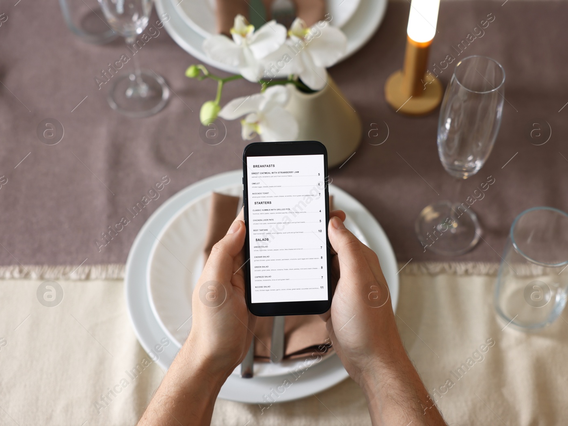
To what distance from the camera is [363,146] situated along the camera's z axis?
80 cm

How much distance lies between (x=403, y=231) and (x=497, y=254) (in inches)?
5.4

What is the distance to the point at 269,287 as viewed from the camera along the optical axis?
562 millimetres

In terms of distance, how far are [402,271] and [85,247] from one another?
47 centimetres

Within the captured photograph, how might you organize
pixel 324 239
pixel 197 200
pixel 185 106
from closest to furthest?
1. pixel 324 239
2. pixel 197 200
3. pixel 185 106

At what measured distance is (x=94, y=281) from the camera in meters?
0.72

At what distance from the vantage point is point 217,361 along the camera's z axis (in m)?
0.56

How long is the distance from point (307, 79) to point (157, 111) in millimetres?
335

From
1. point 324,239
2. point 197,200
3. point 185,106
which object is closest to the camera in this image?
point 324,239

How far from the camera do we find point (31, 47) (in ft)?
3.04

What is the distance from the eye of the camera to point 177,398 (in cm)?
53

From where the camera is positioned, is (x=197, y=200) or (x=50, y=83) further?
(x=50, y=83)

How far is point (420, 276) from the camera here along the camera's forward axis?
691 mm

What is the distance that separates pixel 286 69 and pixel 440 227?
1.07ft

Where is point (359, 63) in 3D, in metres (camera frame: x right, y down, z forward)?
(0.13, -0.27, 0.87)

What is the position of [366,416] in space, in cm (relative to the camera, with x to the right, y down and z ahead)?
(10, 25, 60)

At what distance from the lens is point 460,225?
2.41 feet

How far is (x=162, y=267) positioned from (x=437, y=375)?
39 centimetres

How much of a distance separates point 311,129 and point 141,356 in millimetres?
395

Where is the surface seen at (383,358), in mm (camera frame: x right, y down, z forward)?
(115, 167, 560)

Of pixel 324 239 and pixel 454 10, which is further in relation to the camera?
pixel 454 10

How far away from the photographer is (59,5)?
0.97 meters

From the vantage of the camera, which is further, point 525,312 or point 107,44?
point 107,44
